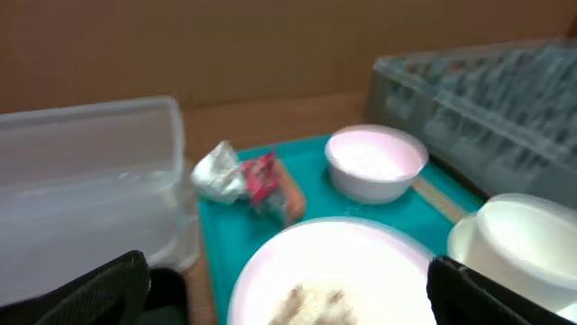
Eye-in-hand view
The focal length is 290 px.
Prompt: Can the hand, opened 6 centimetres, get around the white bowl seen at (x=377, y=157)?
Response: No.

Prompt: Give the depth of the pale pink bowl seen at (x=347, y=253) relative to the camera.
Response: Approx. 27.6 centimetres.

Prompt: The white cup seen at (x=514, y=243) — depth?
Response: Approx. 24.7 centimetres.

